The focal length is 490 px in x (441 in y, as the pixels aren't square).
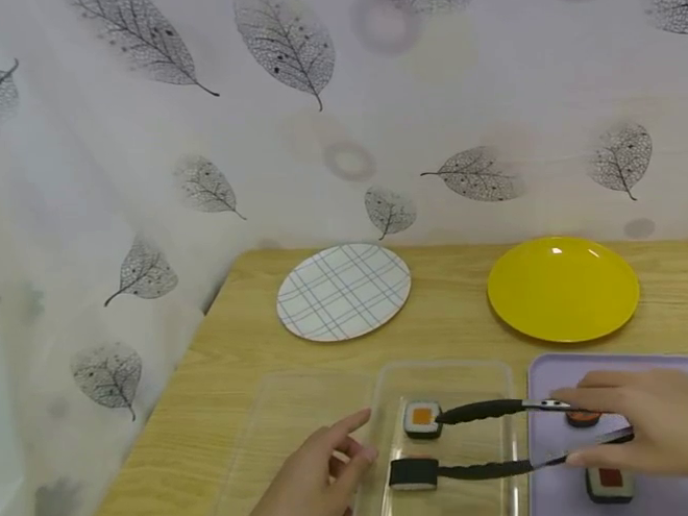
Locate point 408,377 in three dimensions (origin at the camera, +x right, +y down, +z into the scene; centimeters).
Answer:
(8.1, 16.8, 62.1)

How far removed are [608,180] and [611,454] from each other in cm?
39.5

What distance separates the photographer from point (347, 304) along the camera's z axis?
727 millimetres

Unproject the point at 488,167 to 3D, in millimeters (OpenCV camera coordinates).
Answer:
(190, -134, 634)

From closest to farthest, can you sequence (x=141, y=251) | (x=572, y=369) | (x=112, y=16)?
(x=572, y=369) → (x=112, y=16) → (x=141, y=251)

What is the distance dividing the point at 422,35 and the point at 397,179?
0.22 meters

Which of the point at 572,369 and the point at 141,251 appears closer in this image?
the point at 572,369

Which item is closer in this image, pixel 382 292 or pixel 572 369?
pixel 572 369

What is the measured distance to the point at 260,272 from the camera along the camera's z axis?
83.5cm

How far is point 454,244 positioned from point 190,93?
1.371 ft

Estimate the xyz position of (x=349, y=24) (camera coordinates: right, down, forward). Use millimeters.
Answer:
(6, -277, 536)

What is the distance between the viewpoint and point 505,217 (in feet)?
2.25

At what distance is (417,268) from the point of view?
0.73 meters

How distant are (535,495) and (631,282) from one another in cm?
31.1

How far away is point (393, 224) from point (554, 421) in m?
0.39

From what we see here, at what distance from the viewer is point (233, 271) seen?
844 millimetres

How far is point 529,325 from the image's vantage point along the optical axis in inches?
23.25

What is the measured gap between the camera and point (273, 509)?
417 mm

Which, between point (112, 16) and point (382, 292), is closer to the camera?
point (112, 16)

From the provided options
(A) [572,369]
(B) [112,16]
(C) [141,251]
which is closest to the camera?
(A) [572,369]

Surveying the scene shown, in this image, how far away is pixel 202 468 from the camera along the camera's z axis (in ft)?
2.01

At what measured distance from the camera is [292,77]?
60.3 cm

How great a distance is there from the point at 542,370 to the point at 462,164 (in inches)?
12.26
